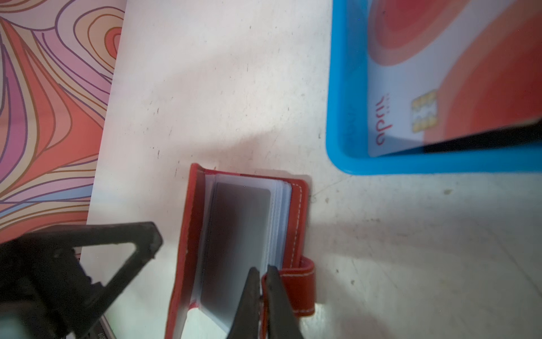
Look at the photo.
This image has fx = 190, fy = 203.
Please tell me the depth of the grey card @ (237, 232) as seen from the camera. Tell me briefly.
About 128 mm from the camera.
Please report how much more distance separates the camera from the spot at pixel (236, 219) than from the spot at pixel (322, 244). Tell me briefly.
25 mm more distance.
Check if the spot at pixel (210, 311) is closer to camera than the spot at pixel (148, 59).
yep
Which object, the spot at pixel (331, 243) or the spot at pixel (209, 309), has more distance to the camera? Tell me briefly.
My answer is the spot at pixel (209, 309).
The spot at pixel (336, 112) — depth? Tell me briefly.
Close to 69 mm.
